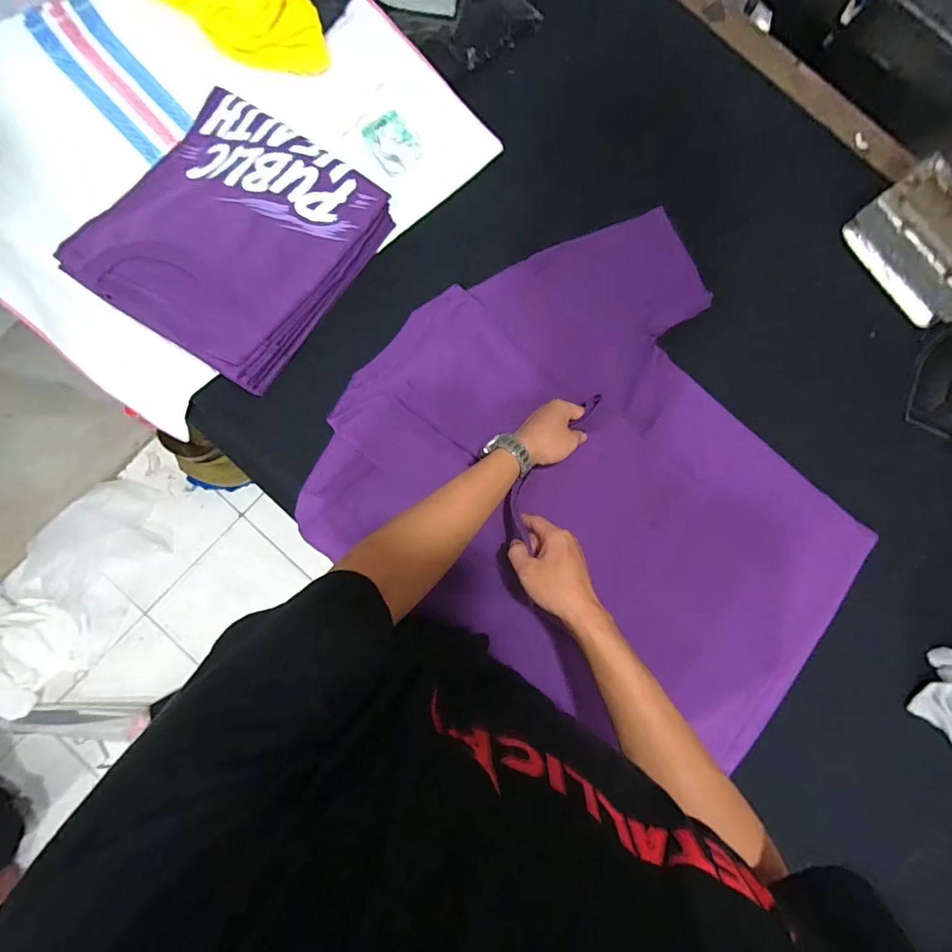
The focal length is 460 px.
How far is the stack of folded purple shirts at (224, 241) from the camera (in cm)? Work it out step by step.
Endpoints: (308, 138), (151, 331)
Actual size ≈ 33.5 cm
Apparent size = √((308 − 151)² + (331 − 138)²) = 249 px
Distance from the camera = focal length × actual size ÷ apparent size = 460 × 33.5 ÷ 249 = 61.9 cm
